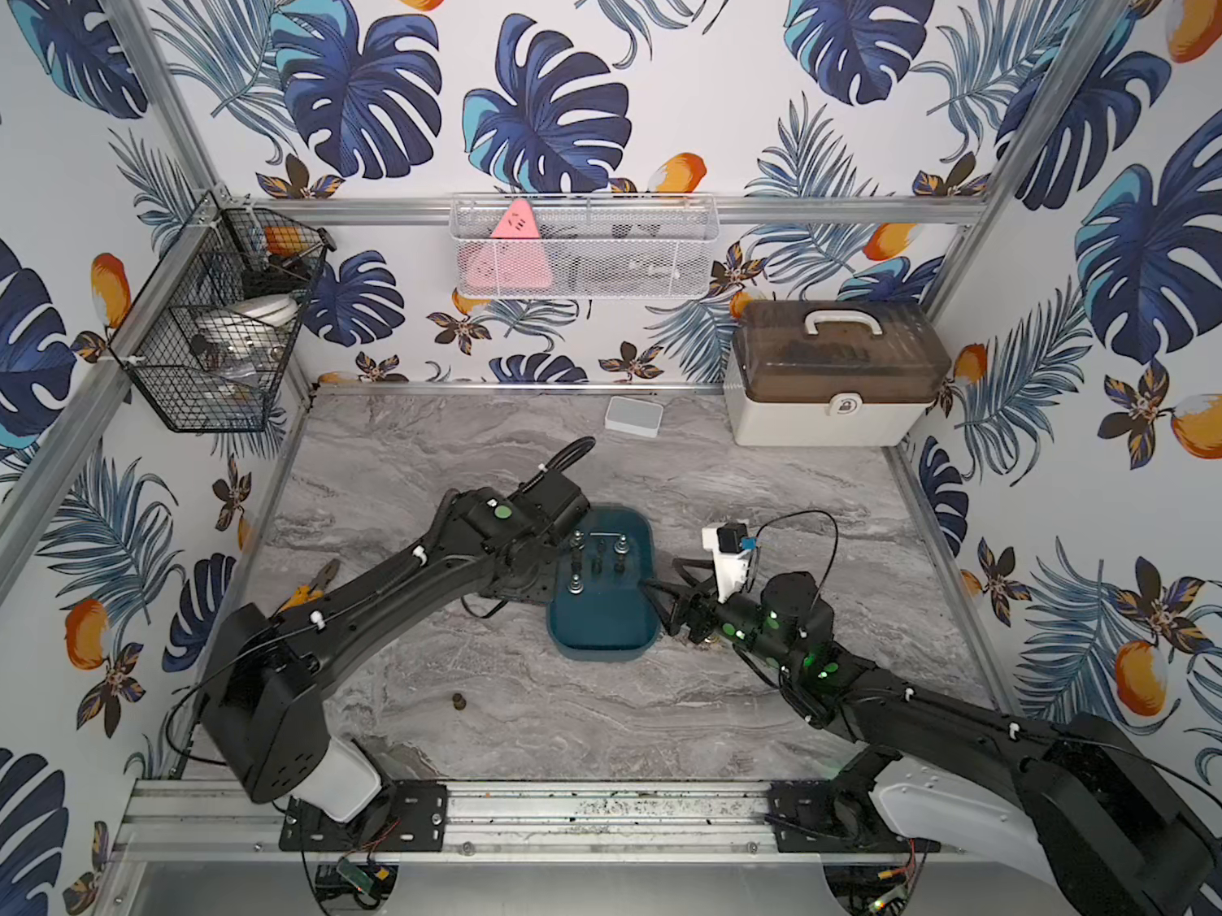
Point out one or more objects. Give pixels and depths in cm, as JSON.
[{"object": "small white square box", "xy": [637, 416], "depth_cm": 117.4}, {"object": "black wire basket", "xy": [212, 333], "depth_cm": 82.6}, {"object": "white box with brown lid", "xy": [801, 373], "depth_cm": 104.6}, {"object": "pink triangle item", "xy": [515, 258], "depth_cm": 93.5}, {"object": "aluminium base rail", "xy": [526, 818], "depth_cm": 77.3}]
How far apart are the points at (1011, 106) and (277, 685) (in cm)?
113.6
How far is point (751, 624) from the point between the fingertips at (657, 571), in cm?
14.8
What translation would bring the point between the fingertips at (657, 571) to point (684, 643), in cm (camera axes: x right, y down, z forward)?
5.5, 12.6, 9.5
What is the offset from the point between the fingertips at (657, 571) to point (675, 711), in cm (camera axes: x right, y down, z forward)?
3.0, 20.2, 3.3
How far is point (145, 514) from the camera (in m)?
0.809
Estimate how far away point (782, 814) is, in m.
0.757
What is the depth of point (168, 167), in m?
0.861
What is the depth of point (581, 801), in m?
0.774
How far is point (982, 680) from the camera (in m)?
0.893
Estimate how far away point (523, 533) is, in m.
0.559
